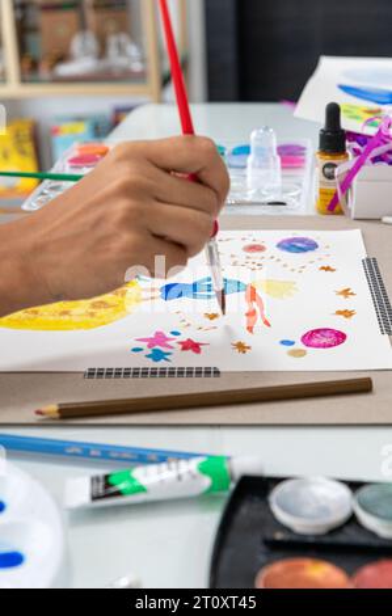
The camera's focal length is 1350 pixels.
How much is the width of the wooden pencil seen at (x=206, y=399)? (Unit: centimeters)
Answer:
It's about 0.7 cm across.
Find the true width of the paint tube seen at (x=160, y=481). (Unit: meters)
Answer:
That'd be about 0.016 m.
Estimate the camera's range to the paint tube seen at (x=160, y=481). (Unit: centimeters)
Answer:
I'd estimate 61.5 cm.
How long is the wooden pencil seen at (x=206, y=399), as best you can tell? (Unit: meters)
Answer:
Estimated 0.173 m.
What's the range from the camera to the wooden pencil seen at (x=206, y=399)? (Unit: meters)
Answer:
Close to 0.690 m.
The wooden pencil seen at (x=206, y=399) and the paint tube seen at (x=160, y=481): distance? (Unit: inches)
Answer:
Estimated: 3.3 in.
